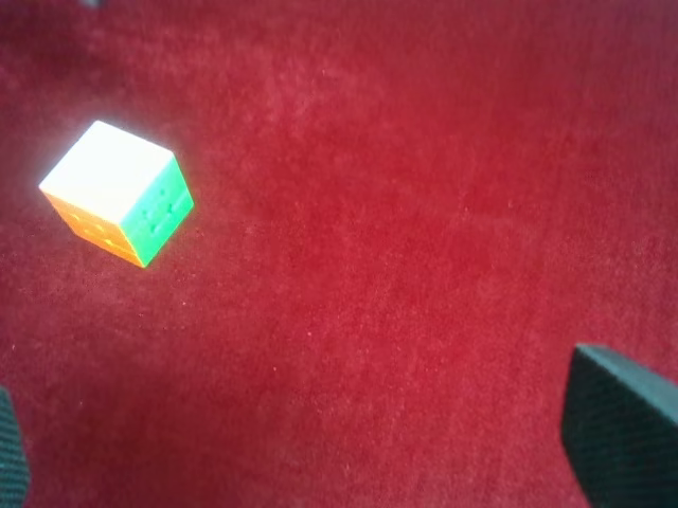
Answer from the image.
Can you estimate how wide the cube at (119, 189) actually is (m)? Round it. 0.08 m
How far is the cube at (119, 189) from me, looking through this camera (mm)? 378 mm
